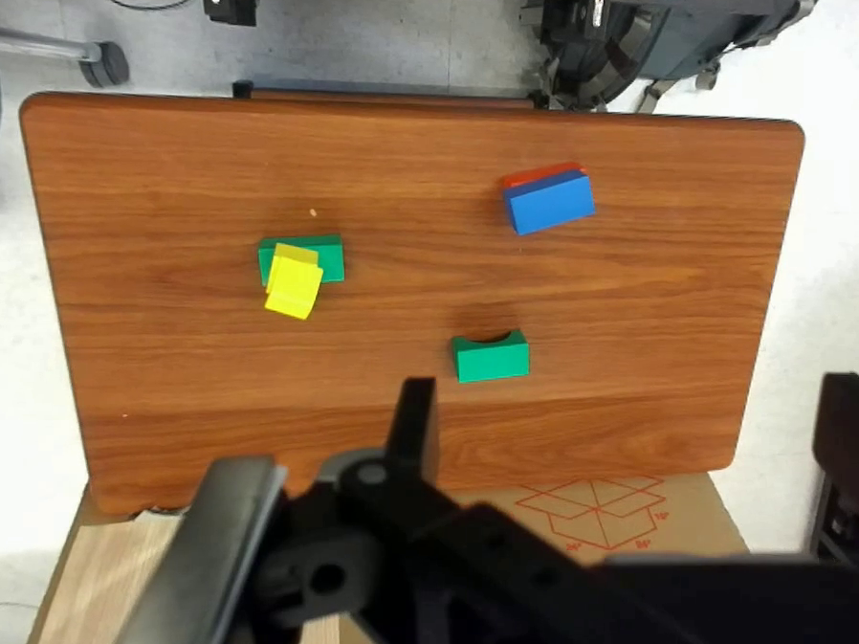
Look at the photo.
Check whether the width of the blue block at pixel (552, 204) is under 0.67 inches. nope
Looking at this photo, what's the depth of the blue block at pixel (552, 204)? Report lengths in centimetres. The blue block at pixel (552, 204) sits about 54.6 centimetres away.
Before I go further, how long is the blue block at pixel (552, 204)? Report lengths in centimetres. Around 6.7 centimetres, longest side.
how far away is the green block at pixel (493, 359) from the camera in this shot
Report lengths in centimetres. 59.3 centimetres.
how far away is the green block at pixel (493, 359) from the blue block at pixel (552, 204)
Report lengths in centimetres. Roughly 14.0 centimetres in a straight line.
